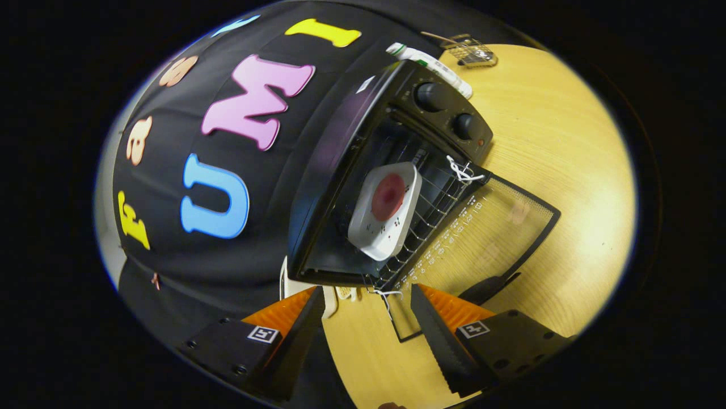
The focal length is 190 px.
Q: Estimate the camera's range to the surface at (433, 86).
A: 12.9 cm.
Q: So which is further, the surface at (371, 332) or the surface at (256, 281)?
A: The surface at (256, 281).
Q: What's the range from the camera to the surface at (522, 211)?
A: 16.6 cm.
